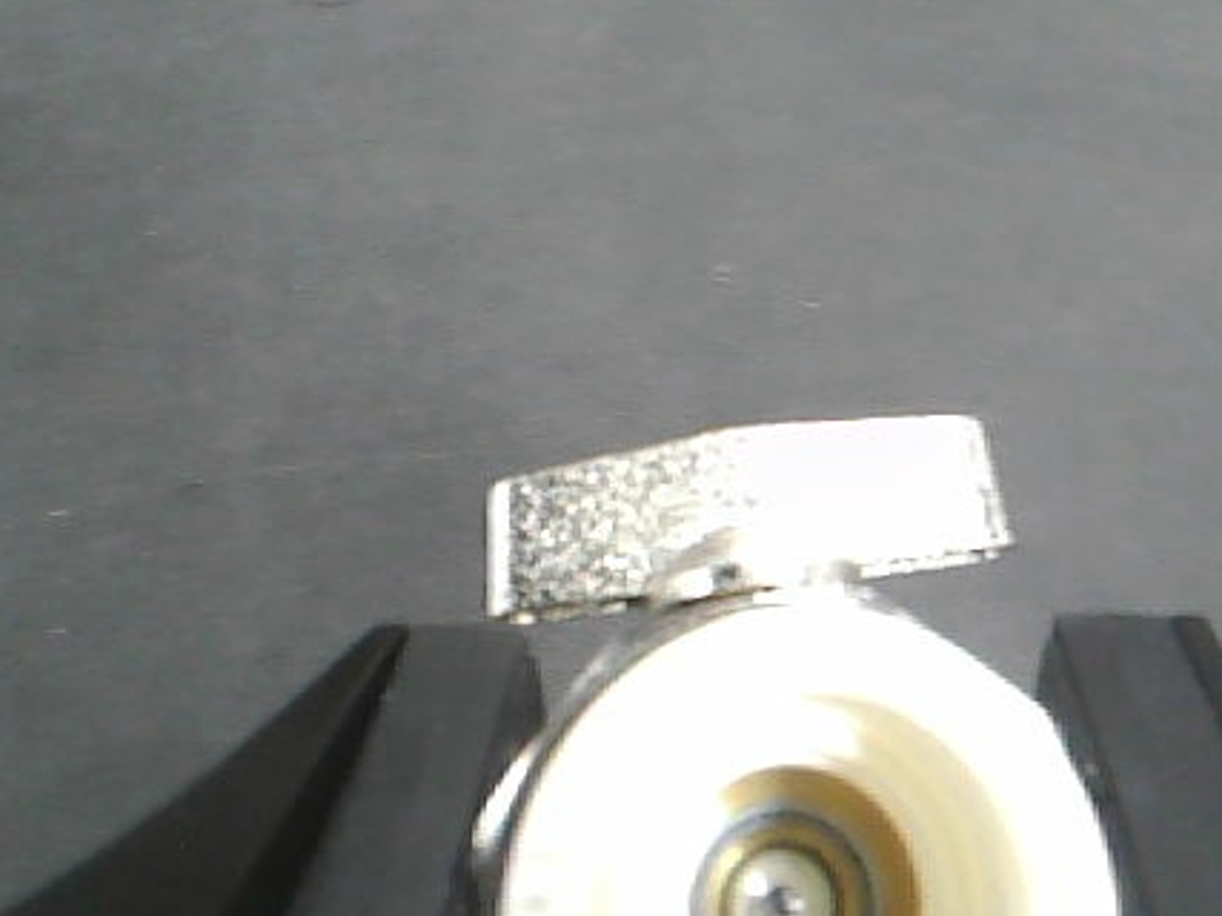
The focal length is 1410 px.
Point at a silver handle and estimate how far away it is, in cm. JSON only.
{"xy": [745, 510], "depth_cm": 12.9}
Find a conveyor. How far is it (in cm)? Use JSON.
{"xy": [799, 115], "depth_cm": 61.0}
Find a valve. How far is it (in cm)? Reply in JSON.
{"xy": [799, 834], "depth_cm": 10.7}
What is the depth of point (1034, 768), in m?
0.098
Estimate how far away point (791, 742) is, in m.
0.106
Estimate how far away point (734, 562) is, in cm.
12.4
